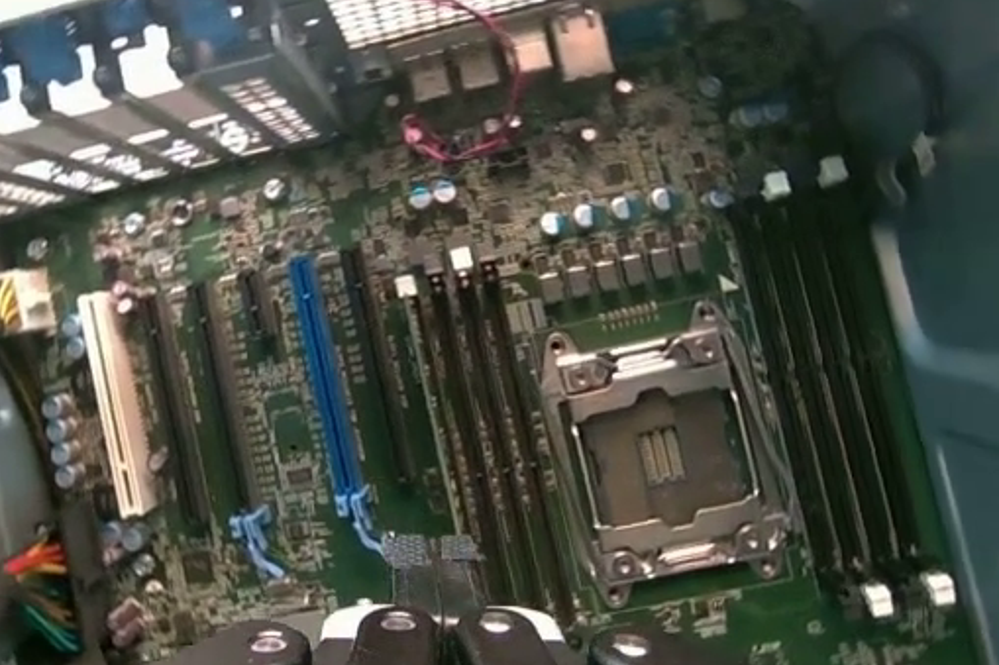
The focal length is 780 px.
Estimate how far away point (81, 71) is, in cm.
19.7
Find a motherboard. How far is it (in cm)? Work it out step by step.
Position in the image: (578, 365)
Edges: (101, 534), (892, 338)
Span in pixels = √((892 - 101)² + (534 - 338)²) = 815 px
Physical span ≈ 30.6 cm
Depth = focal length × physical span / span in pixels = 780 × 30.6 / 815 = 29.3 cm
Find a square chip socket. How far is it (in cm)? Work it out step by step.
Position in the image: (656, 430)
Edges: (643, 341), (688, 572)
Span in pixels = √((688 - 643)² + (572 - 341)²) = 235 px
Physical span ≈ 8.5 cm
Depth = focal length × physical span / span in pixels = 780 × 8.5 / 235 = 28.2 cm
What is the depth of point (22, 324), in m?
0.289
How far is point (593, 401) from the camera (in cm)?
28.1
